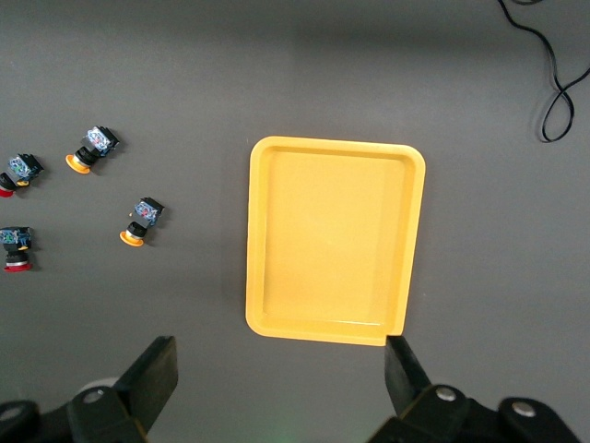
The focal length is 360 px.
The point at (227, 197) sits 59.5 centimetres from the camera.
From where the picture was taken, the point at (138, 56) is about 55.4 centimetres away.
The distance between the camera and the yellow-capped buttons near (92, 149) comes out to 57.7 centimetres.
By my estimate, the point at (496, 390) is 64.3 centimetres from the camera.
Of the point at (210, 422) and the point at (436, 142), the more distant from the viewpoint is the point at (210, 422).
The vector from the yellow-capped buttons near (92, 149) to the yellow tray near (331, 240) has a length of 41.9 centimetres.
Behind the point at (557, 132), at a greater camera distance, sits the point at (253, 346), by 11.4 centimetres.
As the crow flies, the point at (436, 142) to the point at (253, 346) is 47.2 centimetres.
